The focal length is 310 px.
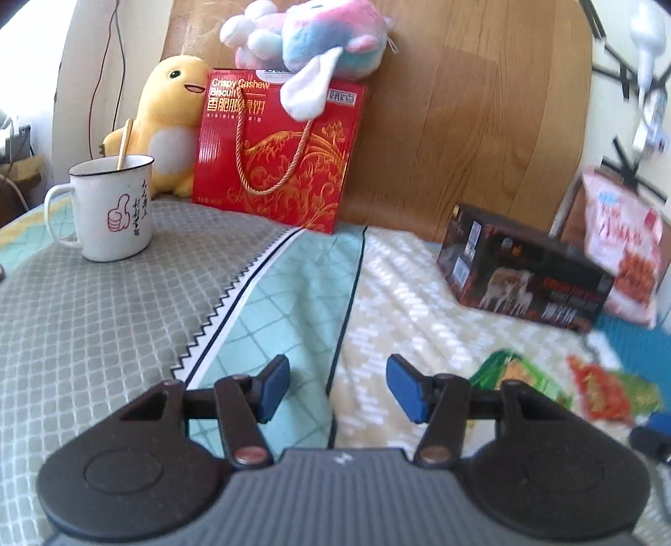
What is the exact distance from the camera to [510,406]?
0.249 ft

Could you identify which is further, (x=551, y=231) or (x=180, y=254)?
(x=551, y=231)

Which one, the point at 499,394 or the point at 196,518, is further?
the point at 499,394

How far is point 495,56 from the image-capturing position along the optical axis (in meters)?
0.332

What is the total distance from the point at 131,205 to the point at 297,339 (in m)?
0.192

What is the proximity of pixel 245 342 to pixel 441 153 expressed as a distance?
1.319ft

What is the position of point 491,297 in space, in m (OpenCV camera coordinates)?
(0.148, 0.009, 0.287)

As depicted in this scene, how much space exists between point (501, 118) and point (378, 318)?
0.377 metres

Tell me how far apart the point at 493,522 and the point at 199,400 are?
86 millimetres

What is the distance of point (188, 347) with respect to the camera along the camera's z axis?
16.5cm

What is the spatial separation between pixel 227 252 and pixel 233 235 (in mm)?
47

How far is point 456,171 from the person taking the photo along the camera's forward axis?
44.1 centimetres

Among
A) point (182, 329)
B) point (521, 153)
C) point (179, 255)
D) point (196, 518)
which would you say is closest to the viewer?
point (196, 518)

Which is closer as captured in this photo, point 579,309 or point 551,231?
point 579,309

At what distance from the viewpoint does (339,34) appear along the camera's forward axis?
256 millimetres

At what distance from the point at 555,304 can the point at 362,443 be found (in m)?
0.271

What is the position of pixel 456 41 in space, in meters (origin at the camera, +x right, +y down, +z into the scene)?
(0.169, -0.369, 0.335)

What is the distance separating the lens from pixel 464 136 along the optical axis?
1.333ft

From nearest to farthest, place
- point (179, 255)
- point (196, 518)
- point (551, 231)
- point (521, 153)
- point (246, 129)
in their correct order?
point (196, 518) → point (179, 255) → point (246, 129) → point (521, 153) → point (551, 231)

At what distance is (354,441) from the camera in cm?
14.2

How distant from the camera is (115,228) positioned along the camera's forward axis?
21.6 centimetres

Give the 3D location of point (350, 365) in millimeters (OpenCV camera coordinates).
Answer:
(5, 48, 193)

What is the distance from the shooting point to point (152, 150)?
335 millimetres
